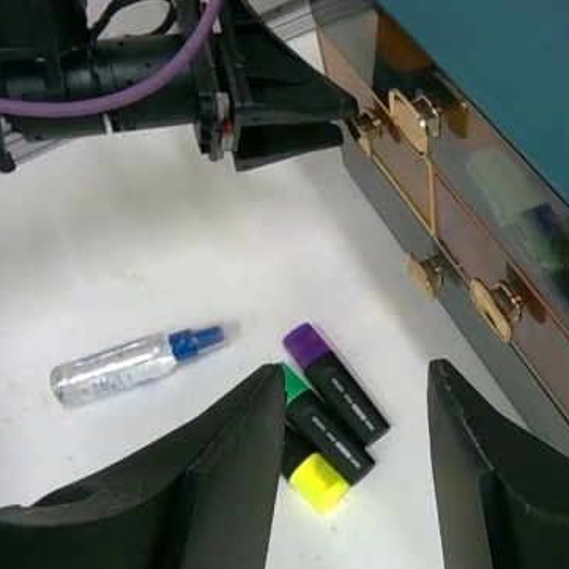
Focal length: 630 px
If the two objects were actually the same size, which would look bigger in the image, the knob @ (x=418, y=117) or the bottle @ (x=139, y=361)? the knob
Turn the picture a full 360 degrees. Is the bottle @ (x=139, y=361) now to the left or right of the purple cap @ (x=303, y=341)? left
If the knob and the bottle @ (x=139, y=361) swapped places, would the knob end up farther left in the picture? yes
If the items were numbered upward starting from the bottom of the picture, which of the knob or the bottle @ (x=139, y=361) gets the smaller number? the bottle
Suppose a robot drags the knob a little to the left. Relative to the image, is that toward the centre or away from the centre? toward the centre
